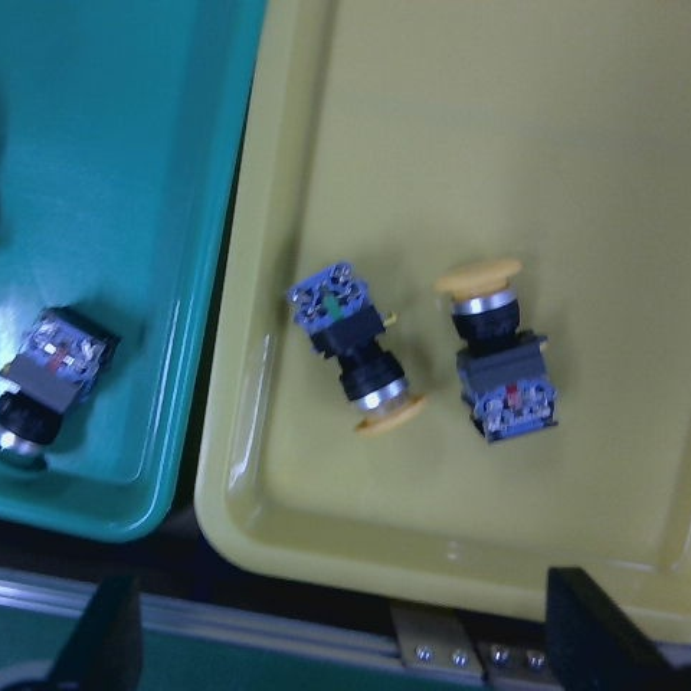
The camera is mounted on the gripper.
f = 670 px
With respect to the gripper tips, the lateral displacement of the yellow tray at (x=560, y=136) is eleven centimetres right.
In the gripper's forward direction, the gap from the tips to the yellow tray measures sixteen centimetres.
For the arm to point straight at the yellow tray, its up/down shift in the gripper's own frame is fourteen centimetres up.
